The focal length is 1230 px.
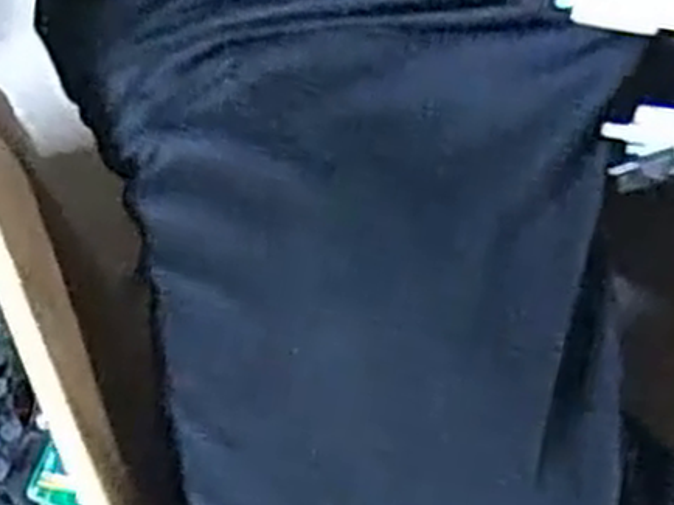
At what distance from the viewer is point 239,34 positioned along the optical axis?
47.3 cm

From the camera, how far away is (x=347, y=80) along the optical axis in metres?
0.446

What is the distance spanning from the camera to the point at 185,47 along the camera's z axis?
18.74 inches

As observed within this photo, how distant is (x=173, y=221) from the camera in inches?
17.52

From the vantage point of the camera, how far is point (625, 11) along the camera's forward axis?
0.281 metres

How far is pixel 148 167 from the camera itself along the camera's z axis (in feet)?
1.515

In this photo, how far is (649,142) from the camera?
35.4cm

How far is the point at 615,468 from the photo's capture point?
33.9cm

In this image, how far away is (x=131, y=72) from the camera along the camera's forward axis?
1.576 feet
